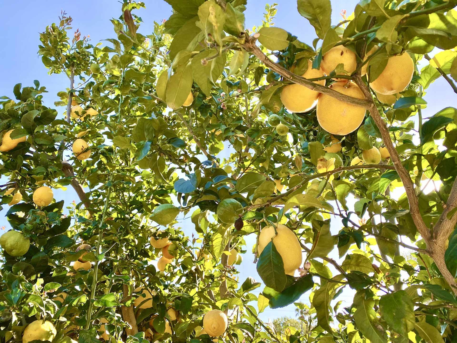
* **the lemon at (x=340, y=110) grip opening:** 78 millimetres
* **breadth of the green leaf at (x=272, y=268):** 40 millimetres
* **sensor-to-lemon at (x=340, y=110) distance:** 636 millimetres
